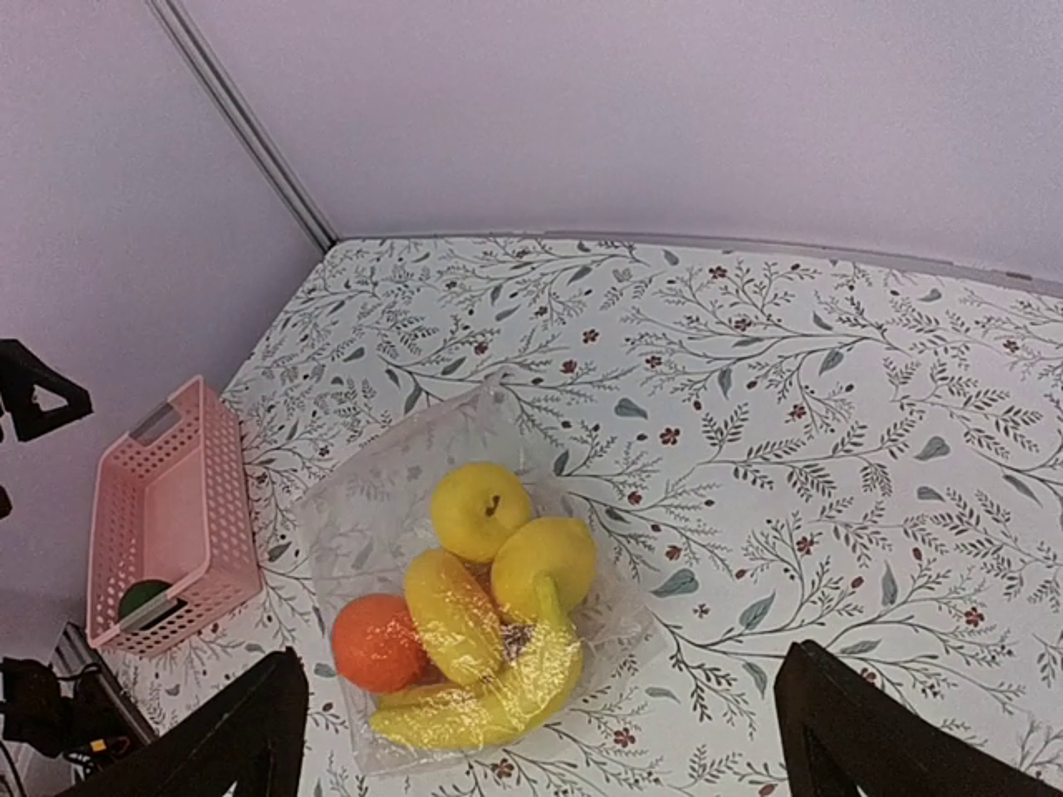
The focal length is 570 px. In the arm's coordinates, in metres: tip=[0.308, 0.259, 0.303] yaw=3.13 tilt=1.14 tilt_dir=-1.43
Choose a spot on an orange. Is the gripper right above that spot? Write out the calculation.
Orange: pixel (377, 651)
Spot straight below the gripper: (690, 743)
Offset right in the image ≈ -0.196 m
Offset up in the image ≈ 0.068 m
Image right, in the arm's axes = (cos(yaw), sin(yaw)) = (cos(3.13), sin(3.13)) = (-1.000, 0.012)
Image up, in the arm's axes = (-sin(yaw), cos(yaw)) = (-0.012, -1.000)
Move = offset right × image right + offset up × image up = -0.196 × (-1.000, 0.012) + 0.068 × (-0.012, -1.000) = (0.195, -0.070) m
New position = tip + move = (0.308, 0.259) + (0.195, -0.070) = (0.503, 0.189) m
Distance to move = √(0.195² + (-0.070)²) = 0.207 m
Lined up (within 0.02 m)? 0.207 ≥ 0.02, so no
